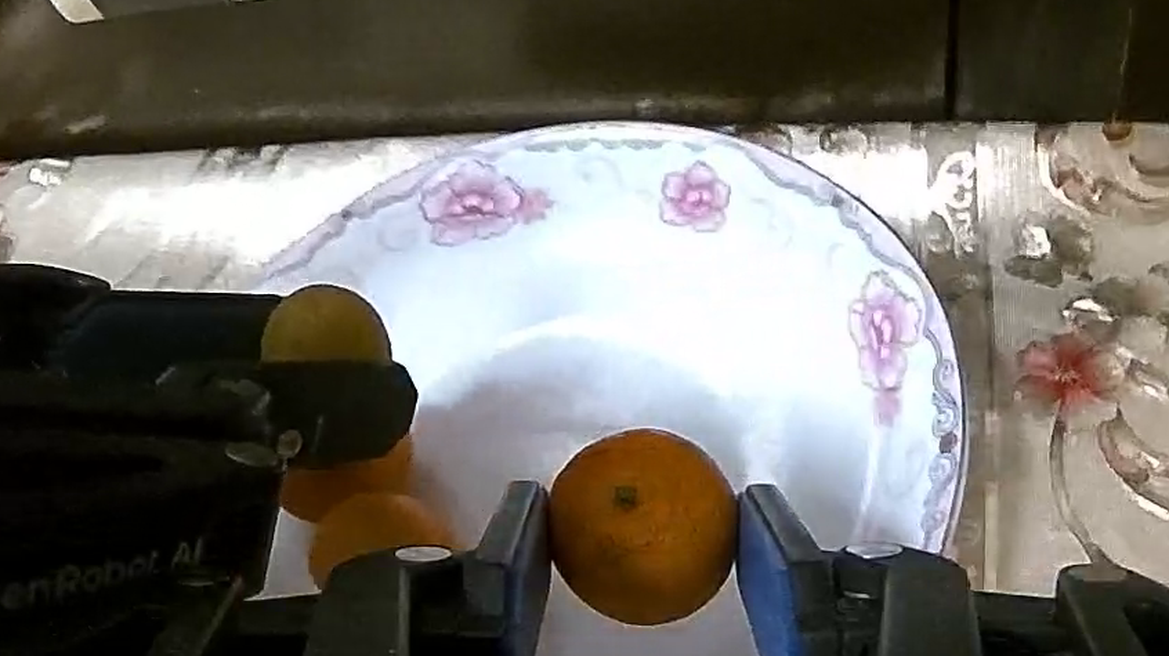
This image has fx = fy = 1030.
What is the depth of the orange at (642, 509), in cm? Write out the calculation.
Physical size ≈ 2.7 cm
Edges: (642, 430), (642, 624)
Size in the image = 624 - 430 = 194 px
Distance from the camera = focal length × physical size / size in the image = 1030 × 2.7 / 194 = 14.3 cm
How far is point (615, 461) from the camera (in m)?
0.14
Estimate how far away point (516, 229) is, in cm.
26.9
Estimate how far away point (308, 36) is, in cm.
30.0
